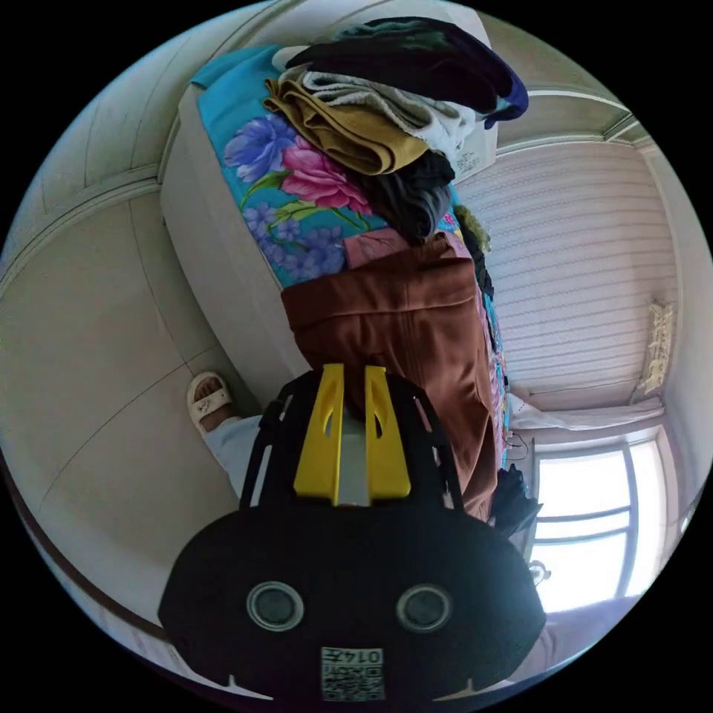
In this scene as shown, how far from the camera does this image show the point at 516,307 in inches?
77.98

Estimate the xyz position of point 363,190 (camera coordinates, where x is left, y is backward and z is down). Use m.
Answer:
(-0.003, -0.224, -0.230)

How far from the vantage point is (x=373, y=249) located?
0.722 ft

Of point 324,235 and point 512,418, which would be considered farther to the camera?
point 512,418

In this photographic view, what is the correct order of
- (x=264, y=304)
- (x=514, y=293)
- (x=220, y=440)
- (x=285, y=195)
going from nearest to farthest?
(x=285, y=195), (x=264, y=304), (x=220, y=440), (x=514, y=293)

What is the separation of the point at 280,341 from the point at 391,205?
0.24 m

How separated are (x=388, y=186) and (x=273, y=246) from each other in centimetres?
16.4

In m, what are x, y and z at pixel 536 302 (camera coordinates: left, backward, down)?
(-1.976, -1.806, -0.677)

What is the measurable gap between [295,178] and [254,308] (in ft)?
0.63

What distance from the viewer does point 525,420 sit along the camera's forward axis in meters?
2.29

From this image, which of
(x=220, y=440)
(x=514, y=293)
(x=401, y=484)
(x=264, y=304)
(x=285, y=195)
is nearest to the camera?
(x=401, y=484)

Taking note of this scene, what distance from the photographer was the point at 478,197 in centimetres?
156.9

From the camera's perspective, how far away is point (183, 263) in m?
0.45

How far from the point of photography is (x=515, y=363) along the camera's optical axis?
2300 mm

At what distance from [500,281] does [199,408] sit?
8.927 feet

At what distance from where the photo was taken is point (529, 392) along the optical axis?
2.35 m

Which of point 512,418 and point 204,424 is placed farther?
point 512,418

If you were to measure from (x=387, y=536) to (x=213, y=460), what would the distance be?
0.79m

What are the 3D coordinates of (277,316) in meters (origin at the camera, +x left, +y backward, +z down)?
(0.109, -0.257, -0.061)

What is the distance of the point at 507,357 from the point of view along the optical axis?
2333 millimetres

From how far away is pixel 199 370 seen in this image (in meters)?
0.57

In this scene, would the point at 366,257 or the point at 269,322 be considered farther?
the point at 269,322

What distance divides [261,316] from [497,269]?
2.51 meters
